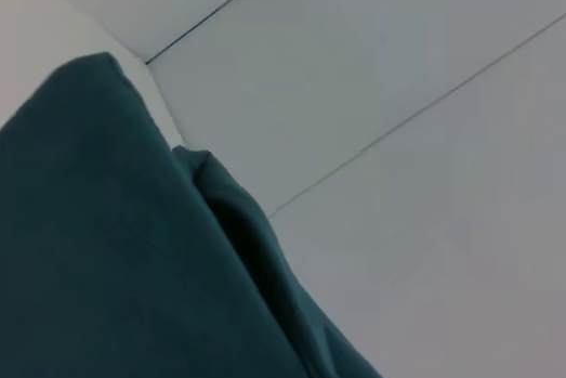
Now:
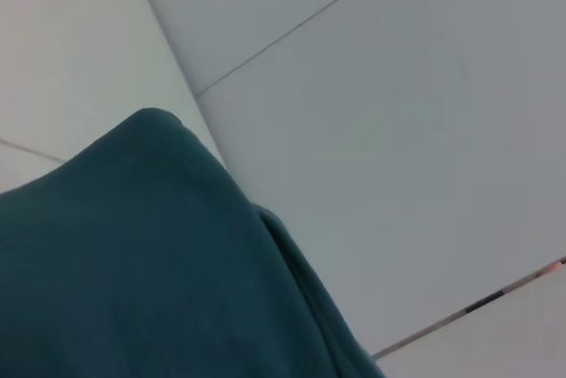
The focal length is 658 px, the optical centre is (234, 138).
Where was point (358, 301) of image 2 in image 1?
out of view
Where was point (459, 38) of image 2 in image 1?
[460, 193]
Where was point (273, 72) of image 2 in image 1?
[300, 219]
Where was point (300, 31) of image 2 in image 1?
[323, 184]
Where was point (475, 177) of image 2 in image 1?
[483, 317]
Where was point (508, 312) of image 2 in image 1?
out of view
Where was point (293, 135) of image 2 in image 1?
[321, 277]
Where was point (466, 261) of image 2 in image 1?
out of view
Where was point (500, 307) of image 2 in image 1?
out of view
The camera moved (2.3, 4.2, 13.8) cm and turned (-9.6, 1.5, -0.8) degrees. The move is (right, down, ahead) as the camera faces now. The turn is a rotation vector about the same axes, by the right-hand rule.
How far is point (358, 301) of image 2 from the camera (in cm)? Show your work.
In image 1: out of view, so can't triangulate
Estimated depth ~ 73.1 cm
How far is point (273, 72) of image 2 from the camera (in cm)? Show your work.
In image 1: (300, 219)
Lens distortion: small
Corrected for the turn = (300, 219) rotated by (9.6, -1.5, 0.8) degrees = (282, 109)
Shift in y = 109 - 72 = 37 px
Pixels from centre = 109 - 138 = -29 px
Depth = (focal length * move down - pixels from centre * move ahead) / shift = (658 * 4.2 - (-29) * 13.8) / 37 = (2763.6 - (-400.2)) / 37 = 3163.8 / 37 = 85.5 cm
